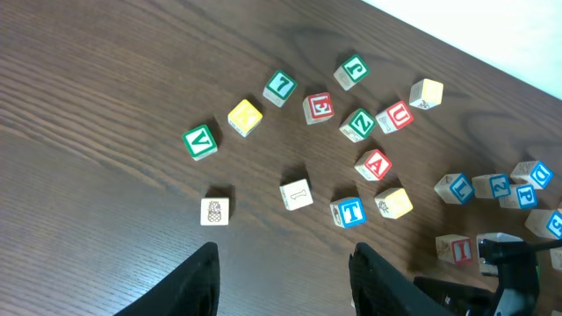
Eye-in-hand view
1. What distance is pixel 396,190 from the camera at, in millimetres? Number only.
361
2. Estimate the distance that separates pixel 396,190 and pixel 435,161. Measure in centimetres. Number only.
9.7
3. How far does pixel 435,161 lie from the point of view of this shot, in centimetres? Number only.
40.8
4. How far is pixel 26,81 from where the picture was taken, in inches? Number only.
12.8
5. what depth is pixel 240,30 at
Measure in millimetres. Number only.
378
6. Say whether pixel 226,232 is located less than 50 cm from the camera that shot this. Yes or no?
Yes
